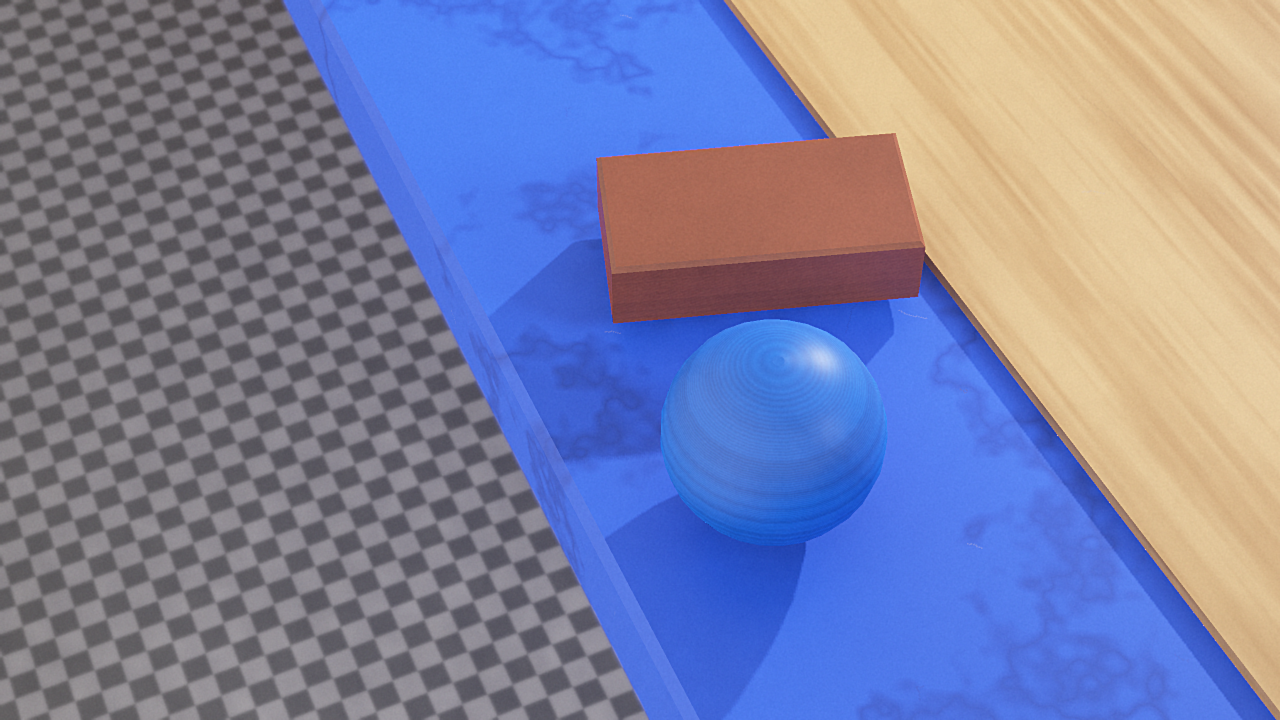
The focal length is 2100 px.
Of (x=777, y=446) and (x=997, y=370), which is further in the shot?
(x=997, y=370)

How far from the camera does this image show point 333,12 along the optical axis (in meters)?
0.468

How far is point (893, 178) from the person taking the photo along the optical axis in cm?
40.9

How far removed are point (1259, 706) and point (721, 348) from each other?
0.360 feet

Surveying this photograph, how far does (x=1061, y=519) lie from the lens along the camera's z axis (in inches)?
15.00

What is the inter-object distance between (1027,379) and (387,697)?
33.47 inches

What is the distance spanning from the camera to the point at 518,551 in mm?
1260

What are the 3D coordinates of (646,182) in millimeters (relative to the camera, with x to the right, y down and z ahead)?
(1, -35, 408)

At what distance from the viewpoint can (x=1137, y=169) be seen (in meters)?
0.432

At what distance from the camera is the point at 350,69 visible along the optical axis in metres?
0.458

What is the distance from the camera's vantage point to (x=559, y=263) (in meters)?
0.421

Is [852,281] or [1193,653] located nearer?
[1193,653]

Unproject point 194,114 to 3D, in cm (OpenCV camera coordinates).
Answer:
(-31.8, -17.5, 149.6)

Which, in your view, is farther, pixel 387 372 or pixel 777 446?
pixel 387 372

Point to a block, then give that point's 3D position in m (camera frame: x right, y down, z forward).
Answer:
(758, 228), at (0.023, -0.025, 0.401)

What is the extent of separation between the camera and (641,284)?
39.8 centimetres

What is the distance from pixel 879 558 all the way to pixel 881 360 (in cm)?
4.6

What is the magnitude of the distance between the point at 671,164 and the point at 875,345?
53 millimetres
